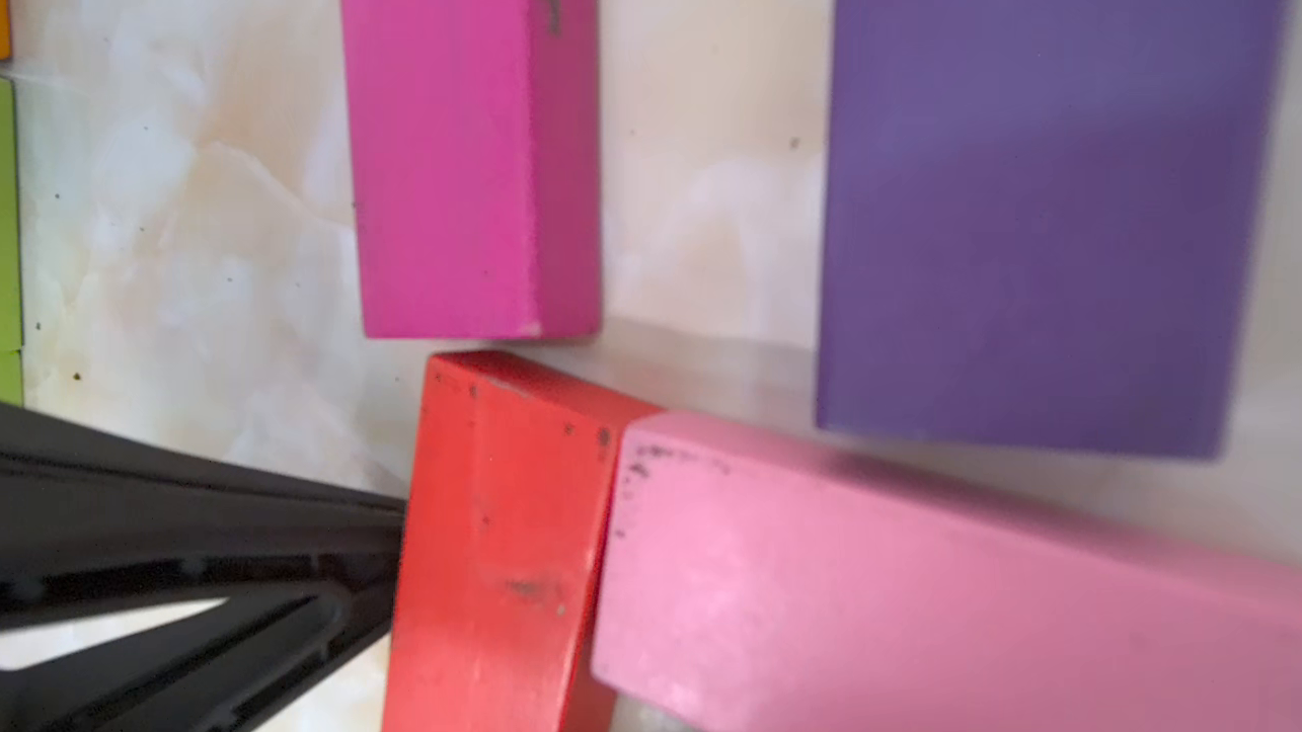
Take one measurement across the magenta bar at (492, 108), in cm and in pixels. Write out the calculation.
Real size ≈ 3.1 cm
Edge pixels: (347, 110), (598, 107)
Size in the image = √((598 − 347)² + (110 − 107)²) = 251 px
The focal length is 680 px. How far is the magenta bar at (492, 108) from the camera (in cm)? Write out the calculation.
Distance = focal length × real size ÷ size in the image = 680 × 3.1 ÷ 251 = 8.4 cm
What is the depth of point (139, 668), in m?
0.09
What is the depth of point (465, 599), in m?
0.09
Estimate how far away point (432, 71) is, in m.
0.08
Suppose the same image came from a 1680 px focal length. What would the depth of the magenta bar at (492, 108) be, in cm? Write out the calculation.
Distance = focal length × real size ÷ size in the image = 1680 × 3.1 ÷ 251 = 20.7 cm
